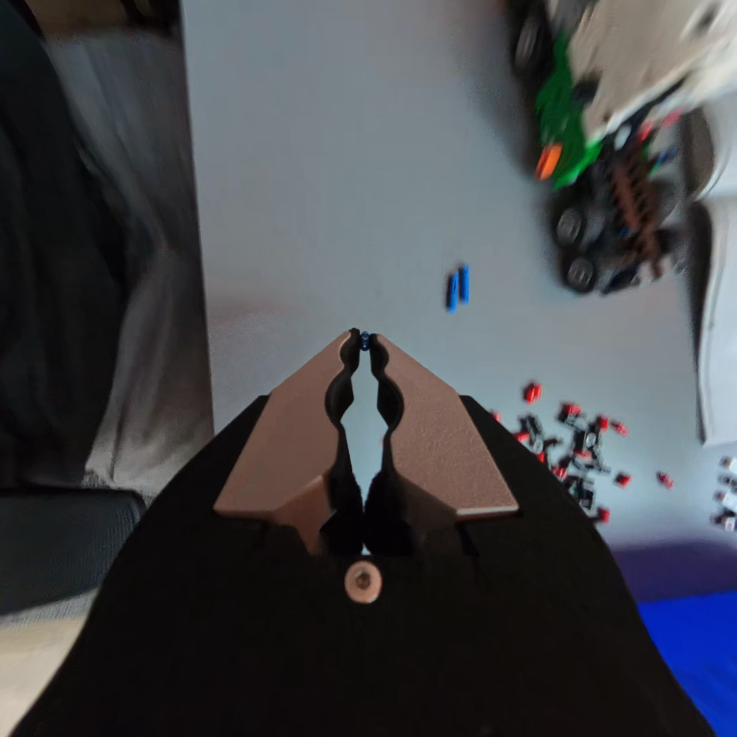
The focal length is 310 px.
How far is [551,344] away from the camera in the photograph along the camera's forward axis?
22.8 cm

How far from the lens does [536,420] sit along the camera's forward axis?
8.82 inches

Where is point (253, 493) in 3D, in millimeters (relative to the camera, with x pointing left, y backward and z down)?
(25, -67, 27)

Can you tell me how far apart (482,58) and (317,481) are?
0.288 m

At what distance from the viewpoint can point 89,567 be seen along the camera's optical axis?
0.232 meters

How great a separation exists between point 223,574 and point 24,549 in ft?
0.982

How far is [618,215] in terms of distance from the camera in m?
0.199

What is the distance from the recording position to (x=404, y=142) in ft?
0.677

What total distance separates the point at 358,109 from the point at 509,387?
0.703 feet

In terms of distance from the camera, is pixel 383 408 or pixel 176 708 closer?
pixel 176 708

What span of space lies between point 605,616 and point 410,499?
0.118 ft

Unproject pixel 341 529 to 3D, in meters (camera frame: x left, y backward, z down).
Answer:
(0.019, -0.210, 0.109)

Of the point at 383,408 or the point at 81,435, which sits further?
the point at 81,435

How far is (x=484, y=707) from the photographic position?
3.8 centimetres

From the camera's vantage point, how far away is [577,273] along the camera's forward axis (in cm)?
21.1

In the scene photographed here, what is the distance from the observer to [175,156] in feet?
1.065

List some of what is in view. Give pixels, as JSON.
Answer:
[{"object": "small blue pin", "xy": [365, 341]}]

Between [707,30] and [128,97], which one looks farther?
[128,97]
